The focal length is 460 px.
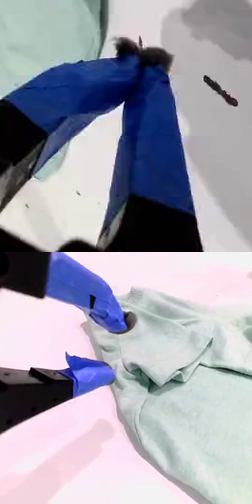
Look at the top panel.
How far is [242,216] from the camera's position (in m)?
0.147

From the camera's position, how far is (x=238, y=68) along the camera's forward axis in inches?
5.17

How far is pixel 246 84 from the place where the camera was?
131 millimetres

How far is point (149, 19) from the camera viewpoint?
15.4cm

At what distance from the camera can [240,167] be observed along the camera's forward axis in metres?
0.142

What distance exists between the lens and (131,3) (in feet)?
0.520

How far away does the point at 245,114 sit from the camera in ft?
0.440

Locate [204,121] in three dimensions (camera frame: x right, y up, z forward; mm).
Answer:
(25, 2, 148)

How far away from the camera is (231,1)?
126 mm

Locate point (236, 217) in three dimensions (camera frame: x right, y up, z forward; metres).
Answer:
(0.035, -0.029, 0.150)

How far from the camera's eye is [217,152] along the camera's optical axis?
148mm
